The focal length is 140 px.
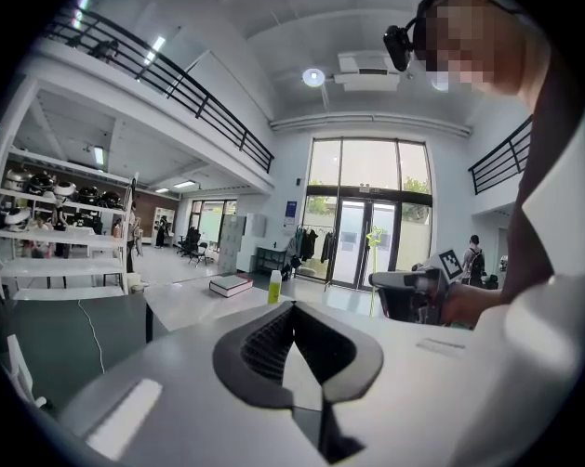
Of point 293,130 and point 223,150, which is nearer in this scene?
point 223,150

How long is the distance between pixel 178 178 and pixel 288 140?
3733 mm

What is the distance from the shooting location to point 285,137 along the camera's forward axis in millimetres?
4196

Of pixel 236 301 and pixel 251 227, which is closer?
pixel 236 301

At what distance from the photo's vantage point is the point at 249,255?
366.4 centimetres

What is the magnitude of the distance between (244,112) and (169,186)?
11.817 ft

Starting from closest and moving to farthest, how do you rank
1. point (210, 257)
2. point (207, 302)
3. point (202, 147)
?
point (207, 302) → point (202, 147) → point (210, 257)

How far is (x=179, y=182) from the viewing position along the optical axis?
3.632 metres

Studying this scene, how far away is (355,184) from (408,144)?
2203mm

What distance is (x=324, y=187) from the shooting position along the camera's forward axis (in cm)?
382.9

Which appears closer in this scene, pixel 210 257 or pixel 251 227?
pixel 251 227

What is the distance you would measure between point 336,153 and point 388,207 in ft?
7.219

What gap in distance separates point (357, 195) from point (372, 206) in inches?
19.40

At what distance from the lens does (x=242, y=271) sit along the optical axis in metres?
3.786

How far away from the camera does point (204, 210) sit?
557.5 cm

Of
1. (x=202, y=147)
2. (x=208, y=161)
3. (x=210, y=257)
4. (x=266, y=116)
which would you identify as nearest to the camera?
(x=202, y=147)

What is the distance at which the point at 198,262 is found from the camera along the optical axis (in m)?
4.162

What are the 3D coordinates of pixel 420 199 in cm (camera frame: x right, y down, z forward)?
(334.6, -89.1, 286.1)

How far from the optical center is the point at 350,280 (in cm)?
344.6

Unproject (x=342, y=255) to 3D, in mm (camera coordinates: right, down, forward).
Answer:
(1324, 591, 3568)

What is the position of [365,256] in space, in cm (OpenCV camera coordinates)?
(188.5, 60.0, 334.9)

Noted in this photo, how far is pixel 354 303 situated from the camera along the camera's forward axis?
2.562 meters

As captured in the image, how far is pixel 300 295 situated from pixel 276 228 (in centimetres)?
200.1
